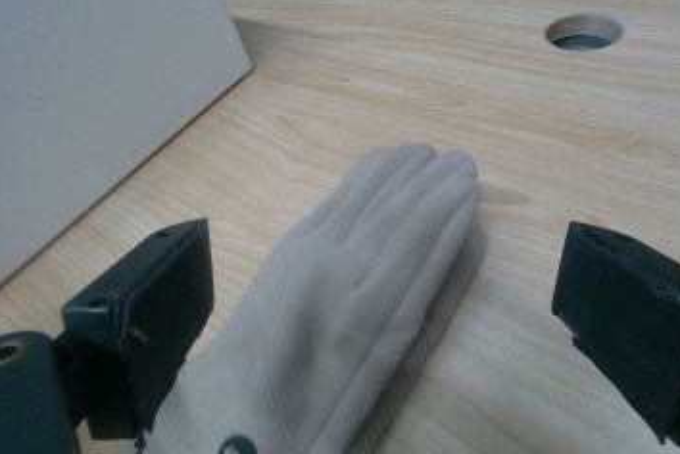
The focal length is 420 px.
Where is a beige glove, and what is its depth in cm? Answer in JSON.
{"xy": [283, 381], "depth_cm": 16.4}
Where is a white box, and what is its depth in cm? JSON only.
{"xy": [77, 74], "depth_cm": 26.8}
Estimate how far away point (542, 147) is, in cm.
24.6
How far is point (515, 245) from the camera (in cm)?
21.1
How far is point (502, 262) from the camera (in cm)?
20.7
